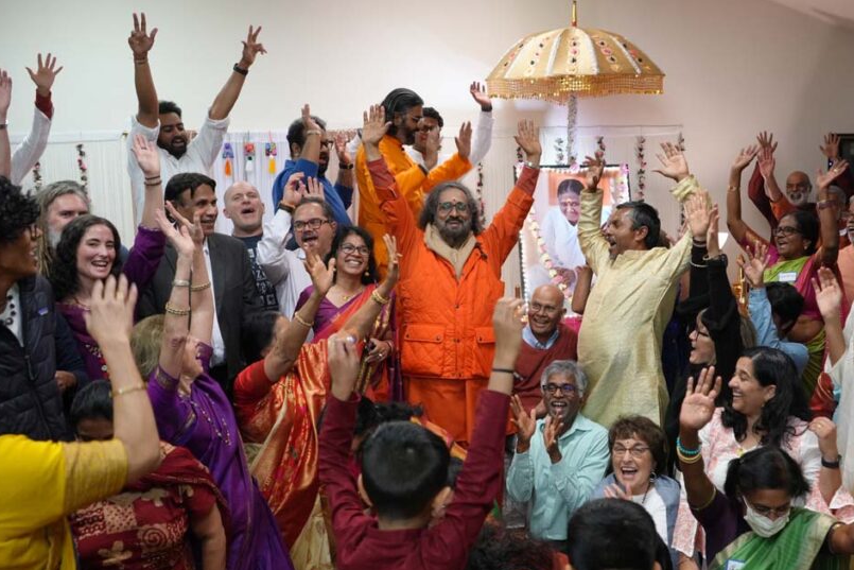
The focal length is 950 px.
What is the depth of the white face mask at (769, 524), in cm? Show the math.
Edge pixels: (743, 518), (788, 521)
Real span ≈ 12.4 cm
Apparent span = sqrt((788 - 743)^2 + (521 - 518)^2) = 45 px
Distance = focal length * real span / apparent span = 950 * 12.4 / 45 = 261.8 cm
